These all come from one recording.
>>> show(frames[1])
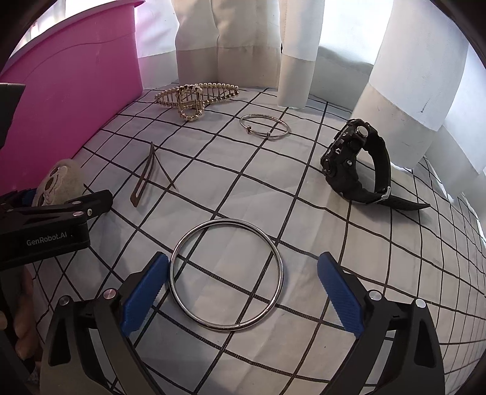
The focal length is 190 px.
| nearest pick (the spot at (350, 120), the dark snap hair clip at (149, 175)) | spot at (350, 120) |
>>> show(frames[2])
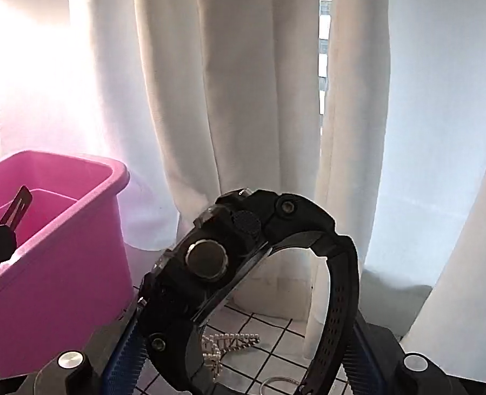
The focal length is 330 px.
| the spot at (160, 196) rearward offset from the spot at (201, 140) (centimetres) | 6.6 |
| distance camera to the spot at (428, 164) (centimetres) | 25.1 |
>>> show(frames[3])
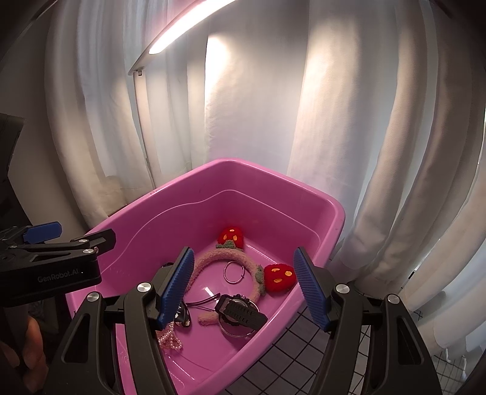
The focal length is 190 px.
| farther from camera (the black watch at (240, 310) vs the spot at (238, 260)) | spot at (238, 260) |
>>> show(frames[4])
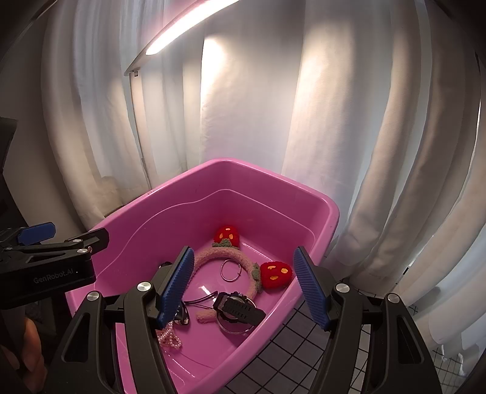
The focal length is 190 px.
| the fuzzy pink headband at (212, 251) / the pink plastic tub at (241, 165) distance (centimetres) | 18.2 |
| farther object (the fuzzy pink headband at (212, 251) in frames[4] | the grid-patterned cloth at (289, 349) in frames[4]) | fuzzy pink headband |
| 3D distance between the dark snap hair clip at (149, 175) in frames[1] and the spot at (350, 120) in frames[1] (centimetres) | 17.6 |
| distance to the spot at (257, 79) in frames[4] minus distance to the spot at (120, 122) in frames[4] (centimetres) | -6.9 |
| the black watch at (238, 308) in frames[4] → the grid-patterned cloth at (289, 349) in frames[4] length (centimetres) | 15.0 |
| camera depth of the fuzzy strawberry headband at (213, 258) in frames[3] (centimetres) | 37.5 |
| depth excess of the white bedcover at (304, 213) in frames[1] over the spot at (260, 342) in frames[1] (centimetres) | 4.5 |
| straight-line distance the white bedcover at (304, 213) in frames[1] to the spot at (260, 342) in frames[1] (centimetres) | 9.3 |
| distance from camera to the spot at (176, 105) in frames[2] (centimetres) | 28.7 |
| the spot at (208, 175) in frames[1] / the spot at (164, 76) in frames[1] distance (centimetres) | 25.5 |
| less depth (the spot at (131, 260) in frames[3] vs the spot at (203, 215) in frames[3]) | spot at (131, 260) in frames[3] |
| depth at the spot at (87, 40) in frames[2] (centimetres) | 27.9 |
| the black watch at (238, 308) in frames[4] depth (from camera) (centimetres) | 21.4 |
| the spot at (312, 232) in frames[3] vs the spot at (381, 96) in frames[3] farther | spot at (312, 232) in frames[3] |
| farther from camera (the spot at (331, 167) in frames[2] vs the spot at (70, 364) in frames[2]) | spot at (331, 167) in frames[2] |
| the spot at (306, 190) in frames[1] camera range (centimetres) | 14.3 |
